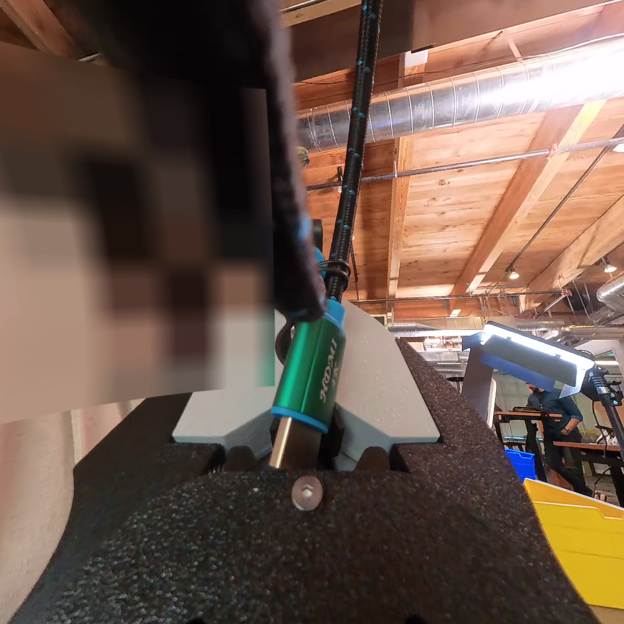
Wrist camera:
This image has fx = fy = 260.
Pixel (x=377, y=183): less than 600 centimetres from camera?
yes
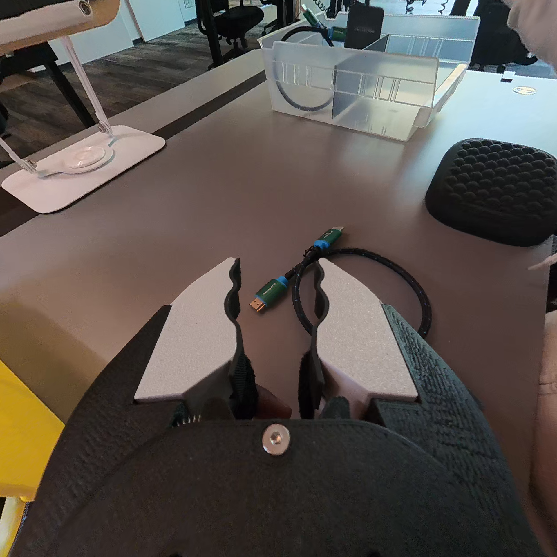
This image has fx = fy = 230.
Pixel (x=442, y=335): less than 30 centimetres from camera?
yes
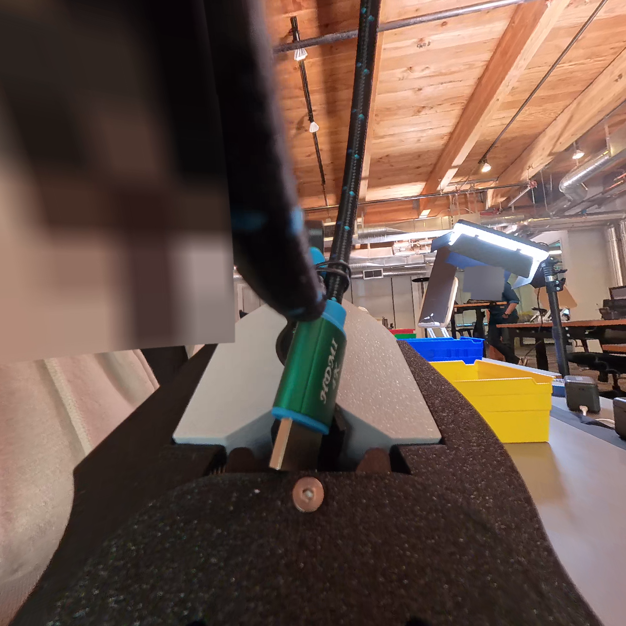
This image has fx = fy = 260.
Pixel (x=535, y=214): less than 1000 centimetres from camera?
yes
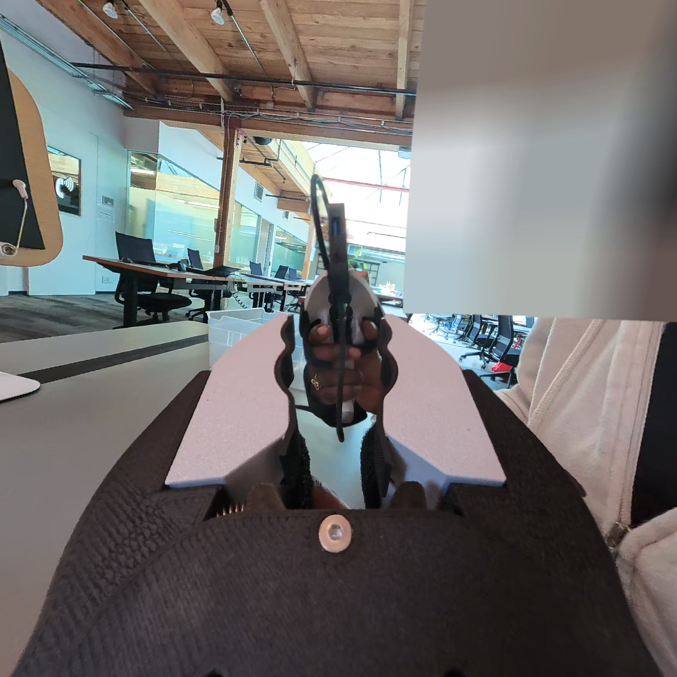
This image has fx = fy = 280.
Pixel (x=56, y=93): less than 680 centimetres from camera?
yes
